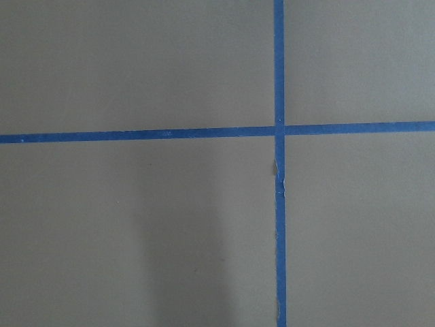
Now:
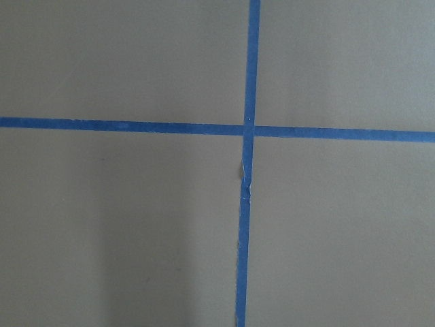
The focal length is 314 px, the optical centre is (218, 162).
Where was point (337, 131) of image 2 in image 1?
[363, 125]
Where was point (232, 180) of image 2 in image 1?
[267, 176]
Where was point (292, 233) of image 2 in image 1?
[326, 222]
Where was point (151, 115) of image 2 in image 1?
[191, 122]
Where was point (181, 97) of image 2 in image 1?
[217, 105]
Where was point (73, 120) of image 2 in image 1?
[123, 132]
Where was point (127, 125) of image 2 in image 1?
[170, 133]
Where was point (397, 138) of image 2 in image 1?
[421, 129]
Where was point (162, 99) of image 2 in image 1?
[200, 108]
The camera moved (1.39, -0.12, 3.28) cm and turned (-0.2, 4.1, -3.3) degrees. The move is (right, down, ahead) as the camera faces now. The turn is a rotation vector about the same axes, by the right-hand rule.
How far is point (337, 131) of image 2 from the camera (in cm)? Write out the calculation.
In image 1: (363, 125)
Lens distortion: small
With the camera's turn undone = (363, 125) rotated by (0.2, -4.1, 3.3) degrees = (338, 133)
Parallax in y = 133 - 131 = 2 px, too small to triangulate
Estimated depth ≈ 30.2 cm
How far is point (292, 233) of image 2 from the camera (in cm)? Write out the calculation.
In image 1: (326, 222)
Lens distortion: small
With the camera's turn undone = (326, 222) rotated by (0.2, -4.1, 3.3) degrees = (298, 225)
Parallax in y = 225 - 233 = -8 px, too small to triangulate
Estimated depth ≈ 30.9 cm
